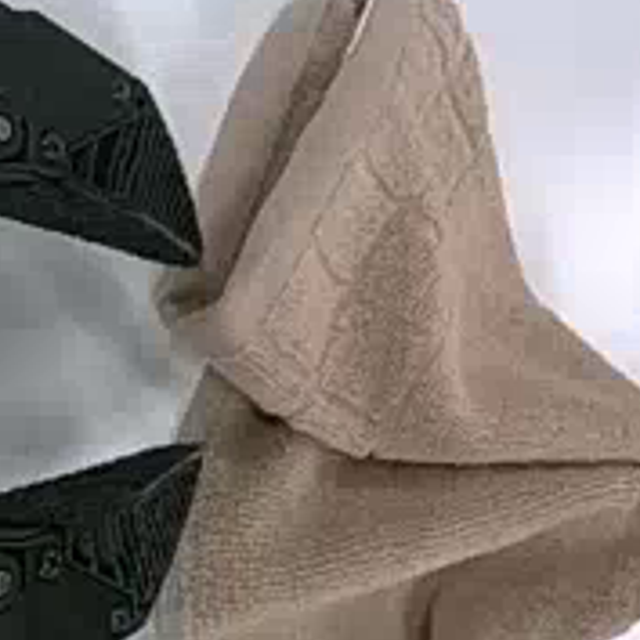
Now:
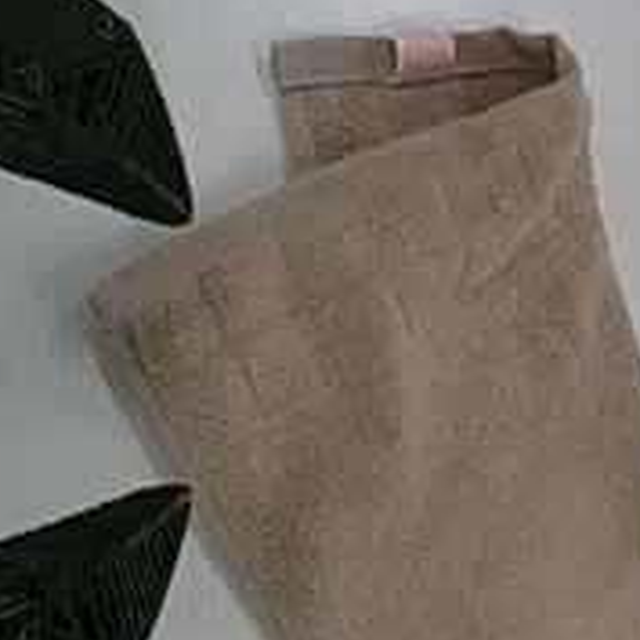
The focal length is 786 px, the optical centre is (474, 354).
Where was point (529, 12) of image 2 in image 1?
out of view
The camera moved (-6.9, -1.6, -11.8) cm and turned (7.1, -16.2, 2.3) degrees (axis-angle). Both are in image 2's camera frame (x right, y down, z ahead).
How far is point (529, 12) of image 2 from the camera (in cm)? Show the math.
In image 1: out of view, so can't triangulate
Depth by eye ≈ 35.0 cm
